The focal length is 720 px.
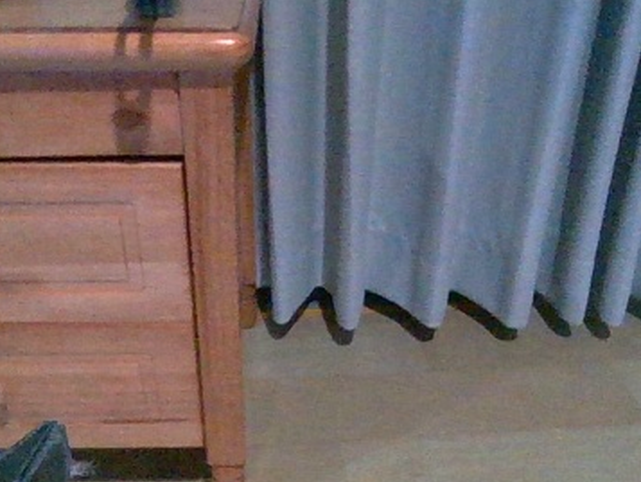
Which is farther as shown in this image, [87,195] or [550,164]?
[550,164]

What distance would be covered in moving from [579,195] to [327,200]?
1.025 ft

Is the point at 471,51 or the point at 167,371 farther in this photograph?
the point at 471,51

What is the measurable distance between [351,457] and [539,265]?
13.69 inches

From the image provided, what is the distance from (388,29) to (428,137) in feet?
0.443

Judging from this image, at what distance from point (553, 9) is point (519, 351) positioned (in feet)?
1.591

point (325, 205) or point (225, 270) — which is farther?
point (325, 205)

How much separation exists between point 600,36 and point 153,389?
2.061 ft

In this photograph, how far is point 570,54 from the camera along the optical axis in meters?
0.805

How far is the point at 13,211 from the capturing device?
567 millimetres

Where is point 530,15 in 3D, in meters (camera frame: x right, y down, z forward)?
(0.234, -0.250, 0.821)

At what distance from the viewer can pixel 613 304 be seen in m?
0.925

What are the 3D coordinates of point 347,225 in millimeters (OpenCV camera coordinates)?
(33, -18, 909)

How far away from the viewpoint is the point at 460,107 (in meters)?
0.848

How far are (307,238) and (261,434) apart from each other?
0.256 metres

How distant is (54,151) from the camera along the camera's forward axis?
1.772ft

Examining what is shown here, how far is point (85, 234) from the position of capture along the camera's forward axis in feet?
1.902

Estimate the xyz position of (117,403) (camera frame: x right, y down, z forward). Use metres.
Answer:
(-0.189, 0.152, 0.652)

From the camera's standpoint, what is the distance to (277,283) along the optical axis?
0.924 m

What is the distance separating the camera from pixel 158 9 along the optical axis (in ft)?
1.848

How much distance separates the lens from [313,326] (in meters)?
1.112
